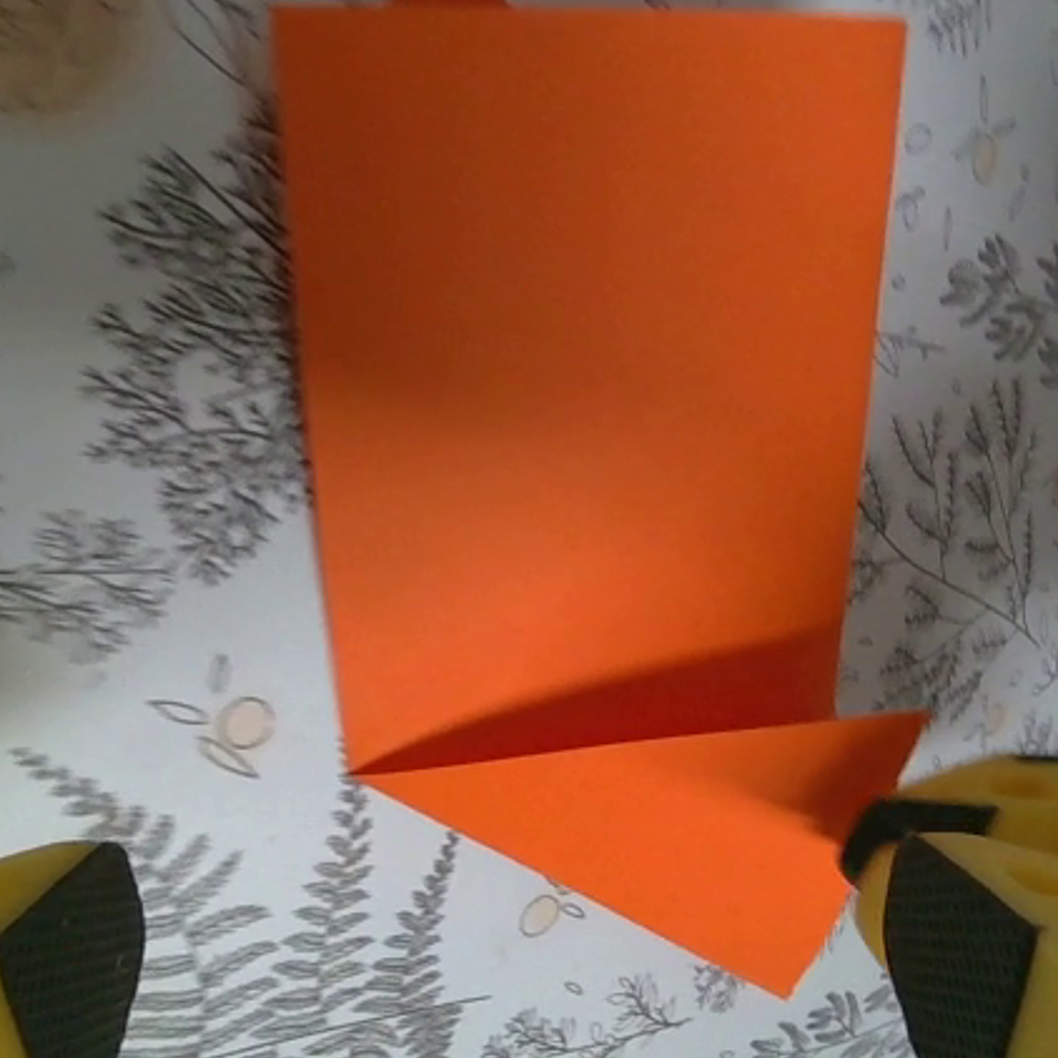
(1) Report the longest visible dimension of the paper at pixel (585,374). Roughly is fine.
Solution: ~15 cm.
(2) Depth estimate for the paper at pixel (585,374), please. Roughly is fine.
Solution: ~14 cm.
